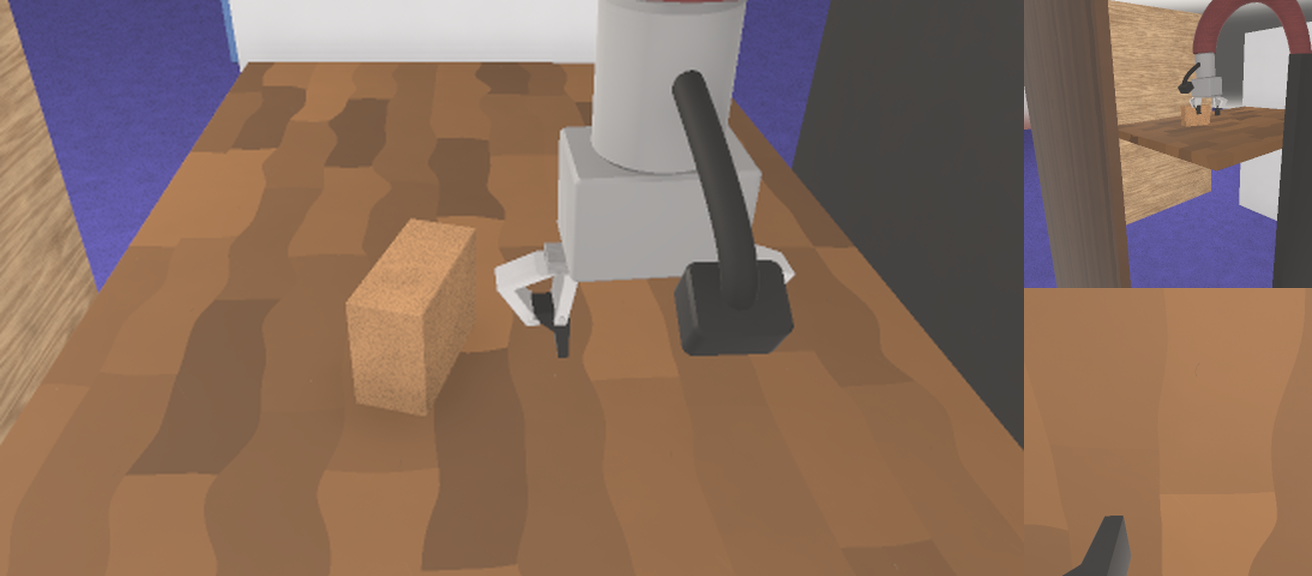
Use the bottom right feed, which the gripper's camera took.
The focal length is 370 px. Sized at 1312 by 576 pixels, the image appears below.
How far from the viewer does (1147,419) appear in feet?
0.547

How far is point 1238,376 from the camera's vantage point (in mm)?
149

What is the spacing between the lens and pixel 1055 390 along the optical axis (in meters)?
0.165

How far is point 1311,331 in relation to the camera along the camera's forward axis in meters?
0.134

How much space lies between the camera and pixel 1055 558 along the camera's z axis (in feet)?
0.754

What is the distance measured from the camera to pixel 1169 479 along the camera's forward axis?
185 millimetres

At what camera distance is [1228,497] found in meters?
0.186
